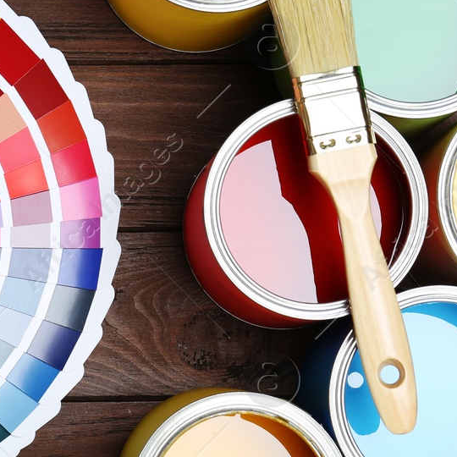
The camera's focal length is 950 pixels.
### Give me a length estimate for the wooden brush handle at <370, 285>.
Approx. 11.6cm.

### Where along the depth axis is the paint can at <422, 6>, counting from the camera?
Approx. 43.6cm.

### What is the Euclidean distance between the paint can at <422, 6> and the paint brush at <345, 177>?
Approx. 10.5cm.

### Give me the range from the camera to the wooden brush handle at <370, 285>.
Approx. 38.3cm.

